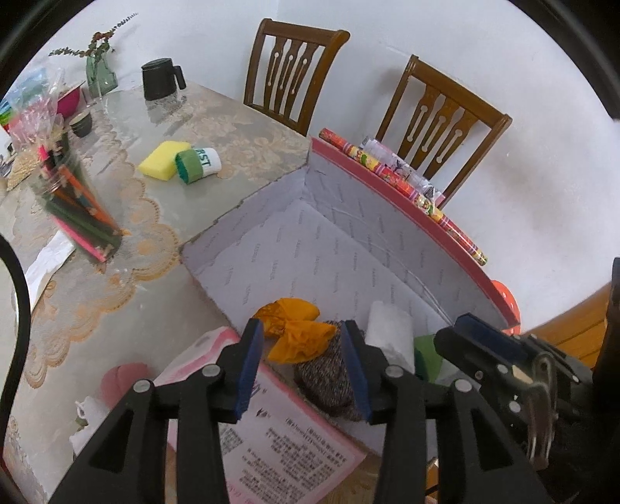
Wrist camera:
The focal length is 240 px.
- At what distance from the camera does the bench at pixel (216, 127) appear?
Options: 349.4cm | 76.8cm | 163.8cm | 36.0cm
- 36.0cm
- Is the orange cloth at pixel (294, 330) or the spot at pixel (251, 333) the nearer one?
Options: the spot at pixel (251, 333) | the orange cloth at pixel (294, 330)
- the spot at pixel (251, 333)
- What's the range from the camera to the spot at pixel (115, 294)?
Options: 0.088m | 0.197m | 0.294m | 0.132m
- 0.197m
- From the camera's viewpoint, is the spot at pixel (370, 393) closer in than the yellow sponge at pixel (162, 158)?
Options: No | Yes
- Yes
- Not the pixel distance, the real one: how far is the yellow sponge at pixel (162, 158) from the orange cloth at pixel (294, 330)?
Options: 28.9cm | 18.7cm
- 28.9cm
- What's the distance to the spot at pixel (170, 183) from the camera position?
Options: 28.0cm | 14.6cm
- 28.0cm
